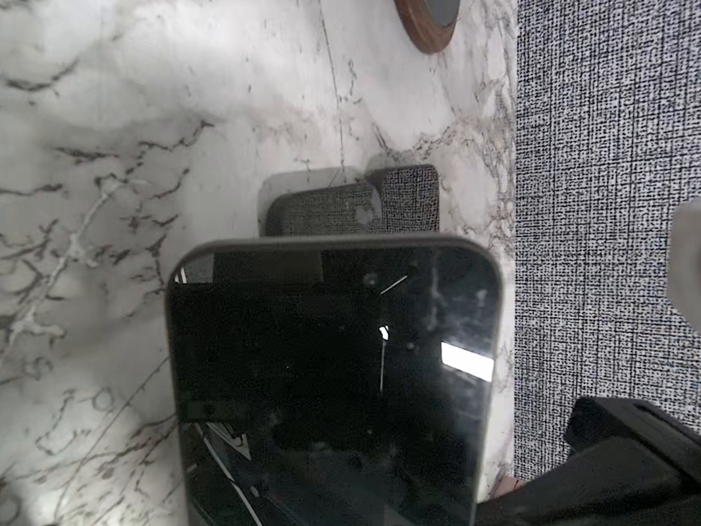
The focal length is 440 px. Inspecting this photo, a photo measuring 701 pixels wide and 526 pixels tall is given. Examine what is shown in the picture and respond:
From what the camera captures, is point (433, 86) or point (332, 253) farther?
point (433, 86)

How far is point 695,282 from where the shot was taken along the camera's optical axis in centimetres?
12.0

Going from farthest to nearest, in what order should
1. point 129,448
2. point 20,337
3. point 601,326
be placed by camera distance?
point 601,326
point 129,448
point 20,337

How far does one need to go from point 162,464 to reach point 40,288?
5.7 cm

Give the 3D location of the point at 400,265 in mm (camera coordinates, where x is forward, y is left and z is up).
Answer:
(94, -10, -1)

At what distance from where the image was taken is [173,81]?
0.12m

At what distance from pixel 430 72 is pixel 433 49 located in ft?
0.04

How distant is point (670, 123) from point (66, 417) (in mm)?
554

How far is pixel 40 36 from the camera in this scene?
0.297 feet

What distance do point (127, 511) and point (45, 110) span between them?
9.5 centimetres

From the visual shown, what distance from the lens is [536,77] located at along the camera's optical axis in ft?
1.74

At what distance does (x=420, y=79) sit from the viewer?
0.27 m

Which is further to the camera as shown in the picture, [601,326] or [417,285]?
[601,326]

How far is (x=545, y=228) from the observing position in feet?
1.77

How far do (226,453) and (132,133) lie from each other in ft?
0.26

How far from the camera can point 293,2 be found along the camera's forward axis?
0.17 m

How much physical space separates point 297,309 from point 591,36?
20.64 inches

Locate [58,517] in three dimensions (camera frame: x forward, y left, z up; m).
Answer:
(0.090, 0.068, -0.056)

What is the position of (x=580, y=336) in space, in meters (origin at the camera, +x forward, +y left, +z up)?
(0.535, -0.249, -0.080)

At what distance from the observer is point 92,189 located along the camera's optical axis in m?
0.10

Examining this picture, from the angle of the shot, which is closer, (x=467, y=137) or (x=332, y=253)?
(x=332, y=253)

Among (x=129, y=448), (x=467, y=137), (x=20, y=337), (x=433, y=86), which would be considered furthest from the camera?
(x=467, y=137)

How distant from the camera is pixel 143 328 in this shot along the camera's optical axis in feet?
0.36
